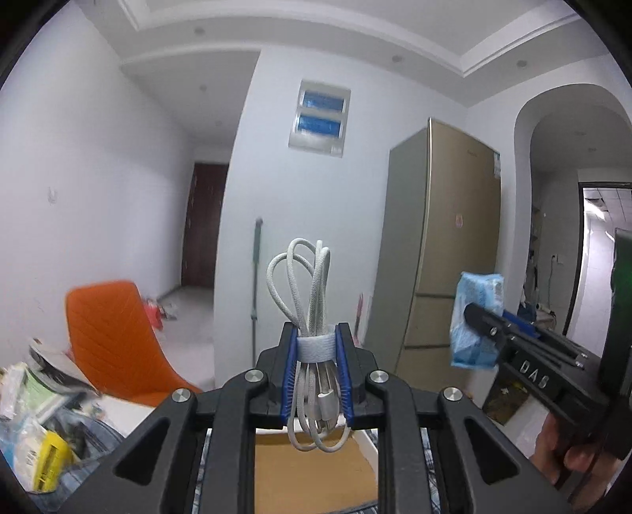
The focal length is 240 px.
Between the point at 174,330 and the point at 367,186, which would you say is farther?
the point at 174,330

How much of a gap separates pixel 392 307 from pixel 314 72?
1.54 m

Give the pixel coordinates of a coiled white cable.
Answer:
(311,316)

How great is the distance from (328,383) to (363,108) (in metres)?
1.65

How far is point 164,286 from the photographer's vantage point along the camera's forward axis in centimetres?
309.2

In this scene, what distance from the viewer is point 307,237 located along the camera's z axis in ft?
4.54

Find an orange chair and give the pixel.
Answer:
[110, 336]

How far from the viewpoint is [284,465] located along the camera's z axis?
1.089 ft

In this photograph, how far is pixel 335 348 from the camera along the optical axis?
0.11 m

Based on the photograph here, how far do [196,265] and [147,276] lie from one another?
1217 millimetres

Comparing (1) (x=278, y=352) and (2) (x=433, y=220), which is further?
(2) (x=433, y=220)

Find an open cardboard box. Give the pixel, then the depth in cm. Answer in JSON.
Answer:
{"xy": [311, 475], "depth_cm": 31.7}

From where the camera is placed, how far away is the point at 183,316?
2654 mm

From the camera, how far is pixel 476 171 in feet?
3.11

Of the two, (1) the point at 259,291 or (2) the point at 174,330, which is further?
(2) the point at 174,330

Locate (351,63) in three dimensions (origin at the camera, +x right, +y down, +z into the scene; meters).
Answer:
(0.253, -1.426, 1.251)

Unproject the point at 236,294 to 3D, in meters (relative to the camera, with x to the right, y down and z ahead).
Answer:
(-0.458, 0.162, 1.351)

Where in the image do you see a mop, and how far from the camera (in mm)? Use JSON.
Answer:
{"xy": [256, 285], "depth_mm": 1358}

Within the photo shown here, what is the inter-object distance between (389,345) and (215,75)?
2.43m

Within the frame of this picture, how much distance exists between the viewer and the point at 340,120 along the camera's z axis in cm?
130.6

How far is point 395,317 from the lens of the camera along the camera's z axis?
1.16 metres
